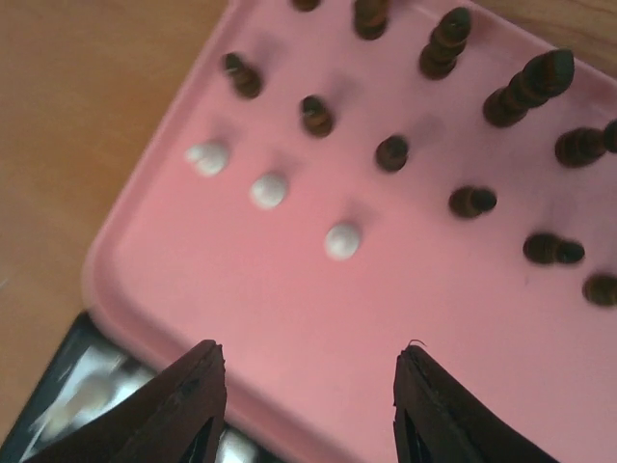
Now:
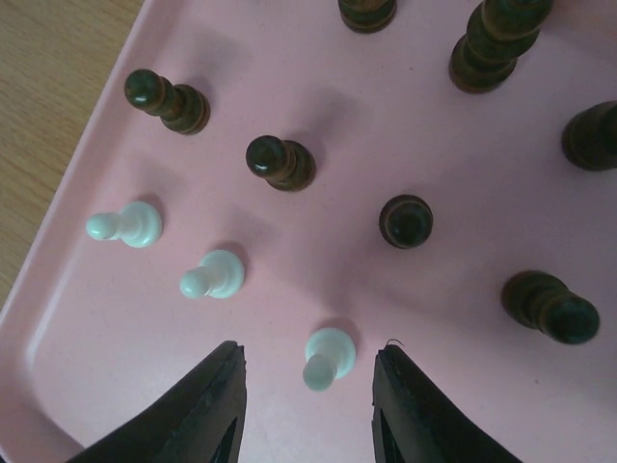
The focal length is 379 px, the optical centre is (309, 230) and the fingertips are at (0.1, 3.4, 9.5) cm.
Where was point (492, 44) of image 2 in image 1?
[442, 49]
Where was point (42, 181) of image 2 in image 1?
[134, 131]
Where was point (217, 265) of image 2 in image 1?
[270, 182]
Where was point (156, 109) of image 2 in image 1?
[240, 77]
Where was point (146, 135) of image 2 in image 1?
[218, 100]
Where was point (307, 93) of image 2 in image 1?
[329, 75]
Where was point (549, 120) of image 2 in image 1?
[474, 98]
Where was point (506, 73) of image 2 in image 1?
[451, 68]
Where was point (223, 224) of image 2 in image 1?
[272, 158]
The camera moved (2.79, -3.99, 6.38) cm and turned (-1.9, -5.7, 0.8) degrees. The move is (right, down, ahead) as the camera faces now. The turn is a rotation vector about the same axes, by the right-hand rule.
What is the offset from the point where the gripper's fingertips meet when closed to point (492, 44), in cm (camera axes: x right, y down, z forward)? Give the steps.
In image 1: (442, 49)
Lens distortion: small, but there's too little parallax to triangulate reliably
Depth ~ 8.3 cm
Right of the camera = (x - centre x) * depth / focal length = (492 - 309) * 8.3 / 379 = 4.0 cm
Down from the camera = (y - centre y) * depth / focal length = (44 - 230) * 8.3 / 379 = -4.1 cm
From the fingertips = (right, down, depth) - fingertips = (4.0, -4.1, 8.3) - (0.1, 3.4, 9.5) = (3.9, -7.5, -1.2) cm
Would the fingertips close on that exact spot? no
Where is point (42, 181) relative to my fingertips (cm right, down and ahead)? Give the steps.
In image 1: (134, 131)
Lens distortion: small
With the camera's turn undone = (134, 131) rotated by (1.9, 5.7, -0.8) degrees = (175, 124)
Parallax in x = 175 - 42 = 133 px
Pixels from centre = 175 - 309 = -134 px
Depth = (focal length * move right - pixels from centre * move ahead) / parallax = (379 * 2.79 - (-134) * 6.38) / 133 = (1057.41 - (-854.92)) / 133 = 1912.33 / 133 = 14.4 cm
Right of the camera ~ -10.3 cm
Down from the camera ~ -1.9 cm
From the fingertips = (right, down, depth) - fingertips = (-10.3, -1.9, 14.4) - (0.1, 3.4, 9.5) = (-10.4, -5.3, 4.9) cm
Would the fingertips close on that exact spot? no
